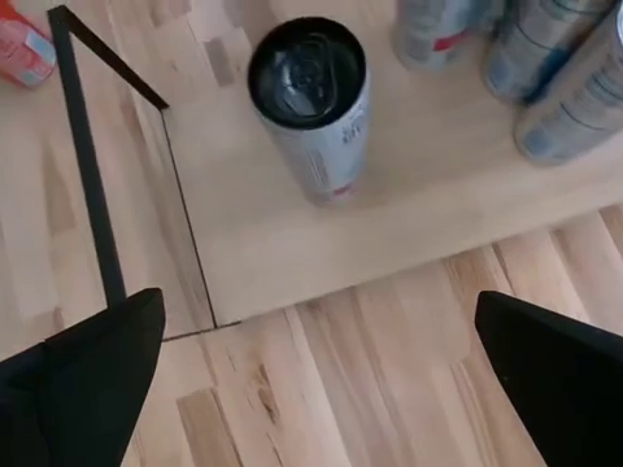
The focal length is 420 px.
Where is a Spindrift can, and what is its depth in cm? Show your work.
Location: (310, 78)
Opposite edges: (269, 132), (370, 82)
Apparent size = sqrt((370 - 269)^2 + (132 - 82)^2) = 113 px
Real size ≈ 5.1 cm
Depth = focal length * real size / apparent size = 420 * 5.1 / 113 = 19.0 cm
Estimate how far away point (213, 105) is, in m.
0.411
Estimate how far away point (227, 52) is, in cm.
41.9
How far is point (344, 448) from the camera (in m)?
0.352
